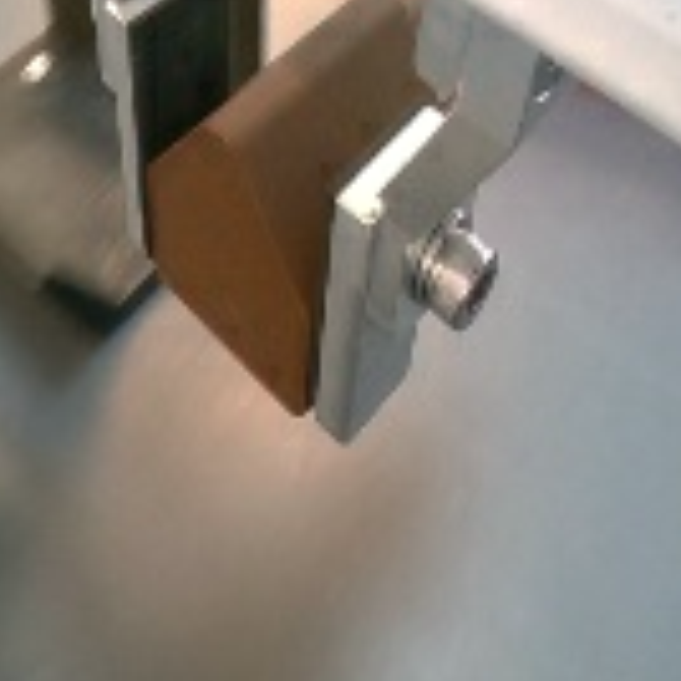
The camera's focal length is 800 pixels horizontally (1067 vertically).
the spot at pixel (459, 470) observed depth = 250 millimeters
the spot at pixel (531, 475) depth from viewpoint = 251 millimeters
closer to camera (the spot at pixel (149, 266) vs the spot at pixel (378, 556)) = The spot at pixel (378, 556)
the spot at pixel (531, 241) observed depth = 307 millimeters
